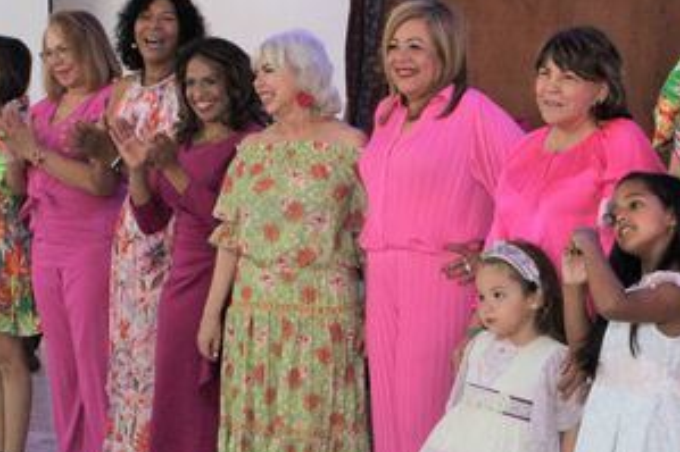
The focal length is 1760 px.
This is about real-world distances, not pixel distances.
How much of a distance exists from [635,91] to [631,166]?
2342mm

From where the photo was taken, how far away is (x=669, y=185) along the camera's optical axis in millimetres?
3607

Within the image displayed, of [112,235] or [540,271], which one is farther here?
[112,235]

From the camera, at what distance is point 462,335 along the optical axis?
4.38 meters

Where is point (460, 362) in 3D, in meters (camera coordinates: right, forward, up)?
(0.29, 4.17, -0.32)

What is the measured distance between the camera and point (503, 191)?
4.14 m

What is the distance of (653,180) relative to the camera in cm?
360

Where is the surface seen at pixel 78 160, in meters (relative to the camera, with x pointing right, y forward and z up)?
(-0.83, 5.63, 0.21)

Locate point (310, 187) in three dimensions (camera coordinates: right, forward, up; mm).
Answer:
(-78, 4658, 102)

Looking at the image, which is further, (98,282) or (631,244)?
(98,282)

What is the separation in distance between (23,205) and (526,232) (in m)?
2.50

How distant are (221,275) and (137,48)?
3.27 feet

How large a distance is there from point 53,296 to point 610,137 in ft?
8.02

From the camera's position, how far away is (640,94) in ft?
20.3

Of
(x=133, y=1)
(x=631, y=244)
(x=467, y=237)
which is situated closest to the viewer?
(x=631, y=244)

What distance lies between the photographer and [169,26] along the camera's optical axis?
17.8ft

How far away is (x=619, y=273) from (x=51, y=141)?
2.54 meters

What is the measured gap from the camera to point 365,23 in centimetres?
521

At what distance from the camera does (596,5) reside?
5.97 m

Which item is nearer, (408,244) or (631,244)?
(631,244)

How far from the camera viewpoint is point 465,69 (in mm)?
4409

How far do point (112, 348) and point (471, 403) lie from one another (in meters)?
1.79

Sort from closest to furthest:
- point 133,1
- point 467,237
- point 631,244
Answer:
point 631,244
point 467,237
point 133,1
